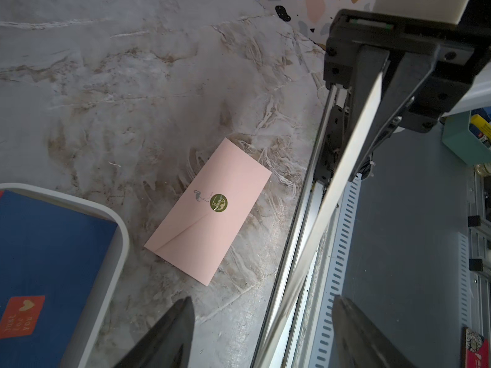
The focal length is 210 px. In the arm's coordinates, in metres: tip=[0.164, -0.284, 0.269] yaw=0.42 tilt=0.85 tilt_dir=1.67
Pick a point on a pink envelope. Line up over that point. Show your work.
Pink envelope: pixel (192, 239)
Spot straight below the gripper: (207, 276)
Offset right in the image ≈ -0.029 m
Offset up in the image ≈ 0.053 m
Image right, in the arm's axes = (cos(yaw), sin(yaw)) = (cos(0.42), sin(0.42)) = (0.913, 0.408)
Image up, in the arm's axes = (-sin(yaw), cos(yaw)) = (-0.408, 0.913)
Move = offset right × image right + offset up × image up = -0.029 × (0.913, 0.408) + 0.053 × (-0.408, 0.913) = (-0.048, 0.037) m
New position = tip + move = (0.164, -0.284) + (-0.048, 0.037) = (0.116, -0.247) m
Distance to move = √((-0.048)² + 0.037²) = 0.061 m
Already lined up (within 0.02 m)? 0.061 ≥ 0.02, so no
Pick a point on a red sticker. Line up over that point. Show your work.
Red sticker: pixel (23, 308)
Spot straight below the gripper: (207, 276)
Offset right in the image ≈ -0.192 m
Offset up in the image ≈ -0.024 m
Image right, in the arm's axes = (cos(yaw), sin(yaw)) = (cos(0.42), sin(0.42)) = (0.913, 0.408)
Image up, in the arm's axes = (-sin(yaw), cos(yaw)) = (-0.408, 0.913)
Move = offset right × image right + offset up × image up = -0.192 × (0.913, 0.408) + (-0.024) × (-0.408, 0.913) = (-0.166, -0.100) m
New position = tip + move = (0.164, -0.284) + (-0.166, -0.100) = (-0.002, -0.384) m
Distance to move = √((-0.166)² + (-0.100)²) = 0.194 m
Already lined up (within 0.02 m)? 0.194 ≥ 0.02, so no
